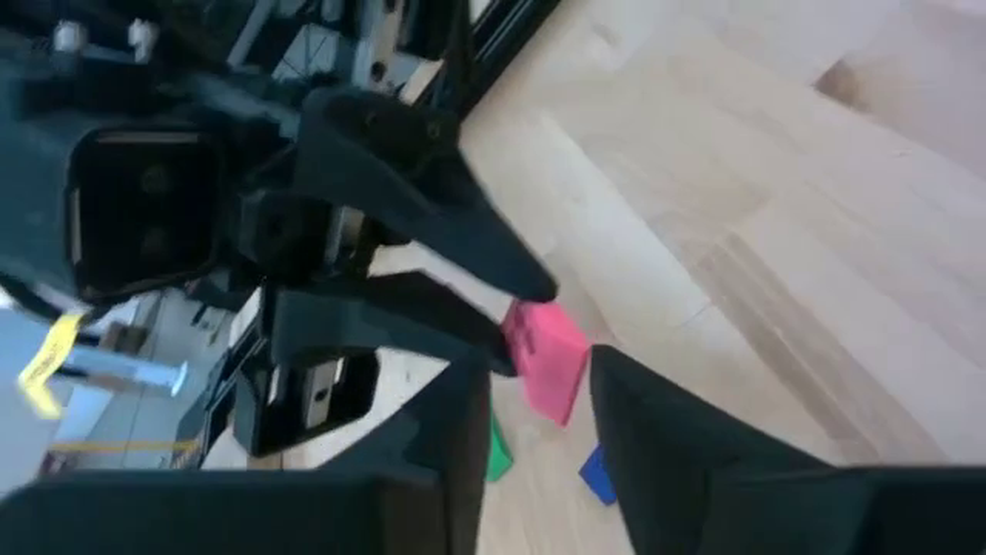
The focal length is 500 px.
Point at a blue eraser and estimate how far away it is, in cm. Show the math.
Pixel: (593, 480)
Endpoints: (589, 457), (602, 501)
Span in pixels = √((602 − 589)² + (501 − 457)²) = 46 px
True span ≈ 1.9 cm
Depth = focal length × true span ÷ span in pixels = 500 × 1.9 ÷ 46 = 20.7 cm
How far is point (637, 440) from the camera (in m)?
0.08
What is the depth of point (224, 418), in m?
0.60
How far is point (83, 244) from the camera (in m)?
0.12
